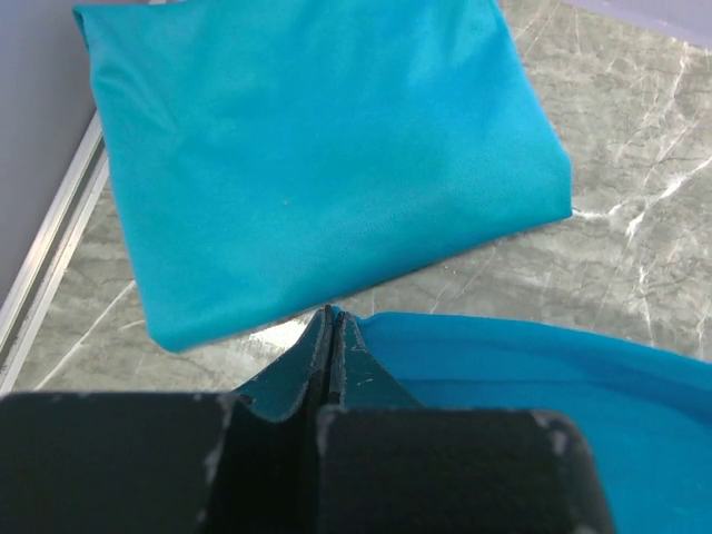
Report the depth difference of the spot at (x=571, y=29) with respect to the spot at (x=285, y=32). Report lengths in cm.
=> It's 4.3 centimetres deeper.
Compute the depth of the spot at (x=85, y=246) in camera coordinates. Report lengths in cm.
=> About 24.6 centimetres.
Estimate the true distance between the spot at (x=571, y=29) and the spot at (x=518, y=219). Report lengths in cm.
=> Close to 16.7 centimetres.
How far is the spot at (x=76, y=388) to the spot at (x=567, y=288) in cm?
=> The distance is about 28.7 centimetres.
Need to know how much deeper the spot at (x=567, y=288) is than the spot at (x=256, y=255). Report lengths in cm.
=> 4.1 centimetres farther.
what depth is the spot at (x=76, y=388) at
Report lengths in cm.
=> About 23.0 centimetres.
